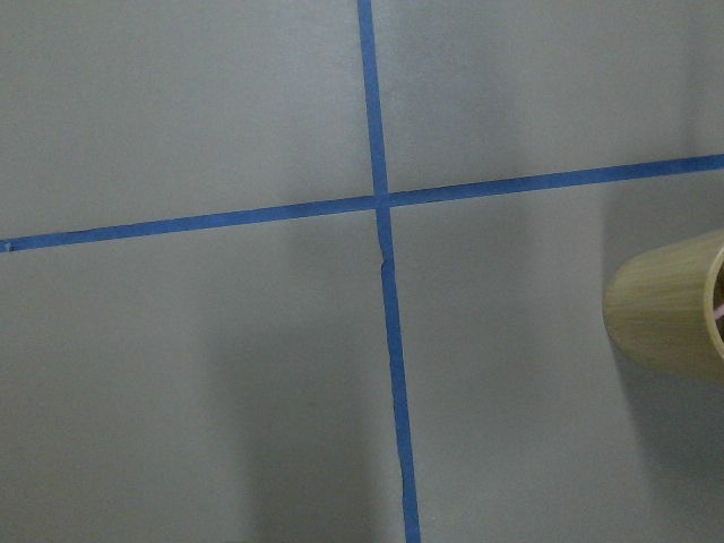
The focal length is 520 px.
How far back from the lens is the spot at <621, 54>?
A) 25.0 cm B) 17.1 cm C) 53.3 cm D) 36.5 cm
D) 36.5 cm
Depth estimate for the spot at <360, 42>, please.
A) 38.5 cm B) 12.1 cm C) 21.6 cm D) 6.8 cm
A) 38.5 cm
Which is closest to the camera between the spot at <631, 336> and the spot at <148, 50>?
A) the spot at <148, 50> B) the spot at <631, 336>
B) the spot at <631, 336>
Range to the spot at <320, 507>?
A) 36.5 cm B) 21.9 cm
A) 36.5 cm
